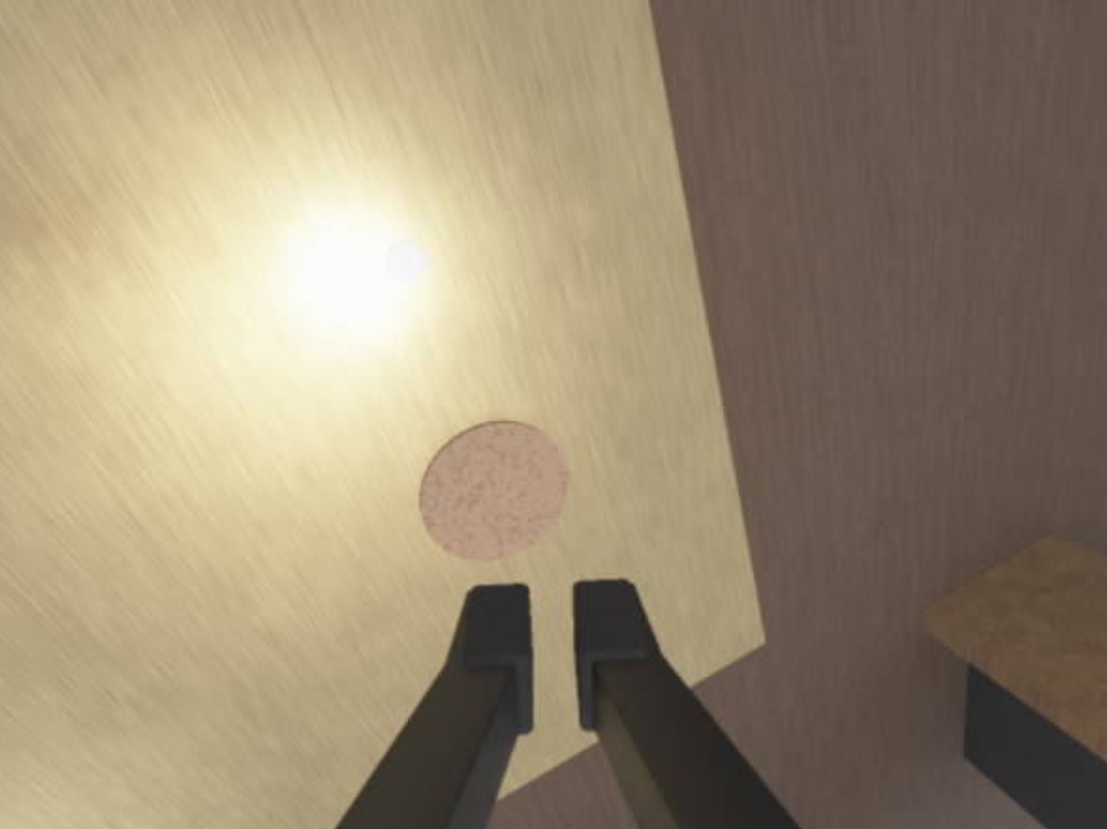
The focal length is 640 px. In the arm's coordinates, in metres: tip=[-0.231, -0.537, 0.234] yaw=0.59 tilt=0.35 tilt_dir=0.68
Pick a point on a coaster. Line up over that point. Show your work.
Coaster: at (493, 491)
Going straight down, the gripper lands at: (374, 324)
Error right in the picture ≈ 0.057 m
Error up in the picture ≈ -0.111 m
Picture right, in the arm's axes = (cos(yaw), sin(yaw)) = (cos(0.59), sin(0.59)) = (0.831, 0.556)
Picture up, in the arm's axes = (-sin(yaw), cos(yaw)) = (-0.556, 0.831)
Move = error right × picture right + error up × picture up = 0.057 × (0.831, 0.556) + (-0.111) × (-0.556, 0.831) = (0.109, -0.061) m
Target = tip + move = (-0.231, -0.537) + (0.109, -0.061) = (-0.122, -0.598) m
Length of the move = √(0.109² + (-0.061)²) = 0.125 m
Lined up to begin with (within 0.02 m)? 0.125 ≥ 0.02, so no
